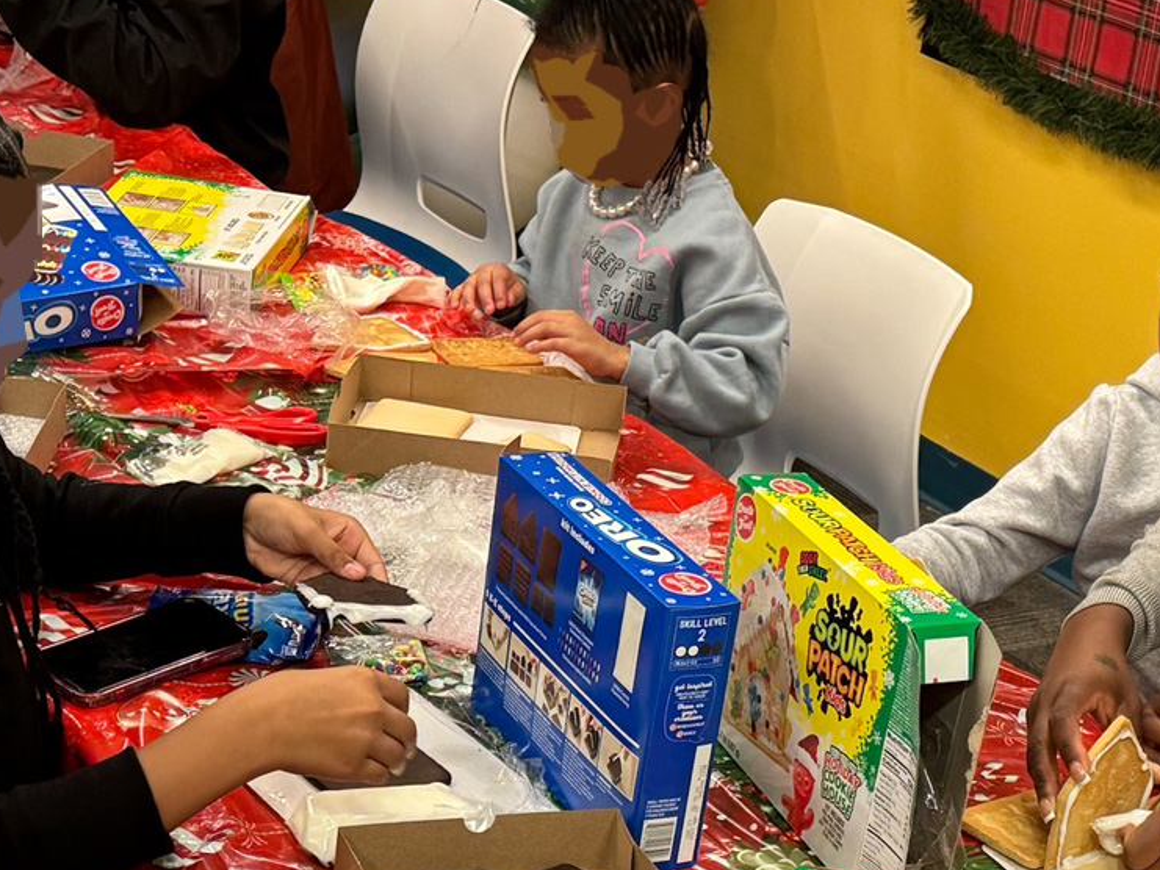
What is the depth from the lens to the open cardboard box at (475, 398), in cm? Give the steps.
Edge pixels: (330, 413), (623, 421)
Actual size parallel to the image plane ≈ 35.9 cm
Size in the image = √((623 − 330)² + (421 − 413)²) = 293 px
Focal length ≈ 1840 px
Distance = focal length × actual size ÷ size in the image = 1840 × 35.9 ÷ 293 = 225.4 cm
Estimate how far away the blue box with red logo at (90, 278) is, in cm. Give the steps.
Edge pixels: (96, 187), (96, 345)
Actual size parallel to the image plane ≈ 20.1 cm
Size in the image = 345 − 187 = 158 px
Distance = focal length × actual size ÷ size in the image = 1840 × 20.1 ÷ 158 = 234.1 cm
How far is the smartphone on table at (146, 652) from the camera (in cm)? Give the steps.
Edge pixels: (53, 681), (235, 621)
Actual size parallel to the image plane ≈ 17.9 cm
Size in the image = √((235 − 53)² + (681 − 621)²) = 192 px
Distance = focal length × actual size ÷ size in the image = 1840 × 17.9 ÷ 192 = 171.5 cm
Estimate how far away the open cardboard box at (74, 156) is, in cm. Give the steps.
Edge pixels: (24, 156), (114, 161)
Actual size parallel to the image plane ≈ 13.3 cm
Size in the image = √((114 − 24)² + (161 − 156)²) = 90 px
Distance = focal length × actual size ÷ size in the image = 1840 × 13.3 ÷ 90 = 271.9 cm
